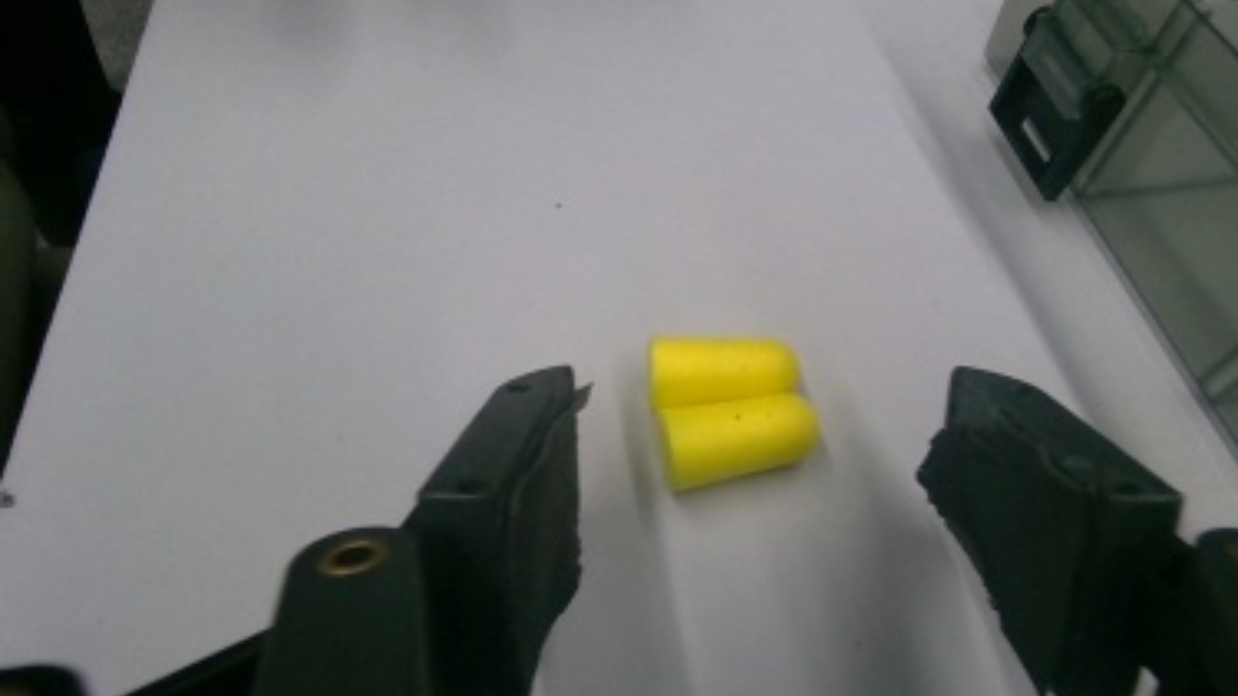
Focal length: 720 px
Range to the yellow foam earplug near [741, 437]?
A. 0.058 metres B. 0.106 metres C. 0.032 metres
B. 0.106 metres
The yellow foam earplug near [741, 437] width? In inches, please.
0.4 inches.
